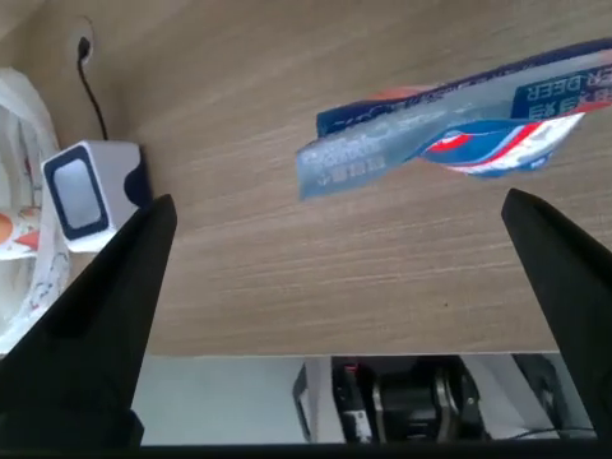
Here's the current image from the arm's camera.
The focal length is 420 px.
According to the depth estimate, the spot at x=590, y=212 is 0.271 meters from the camera.
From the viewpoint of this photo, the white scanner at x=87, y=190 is 0.423 meters away.
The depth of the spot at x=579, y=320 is 0.087 meters.
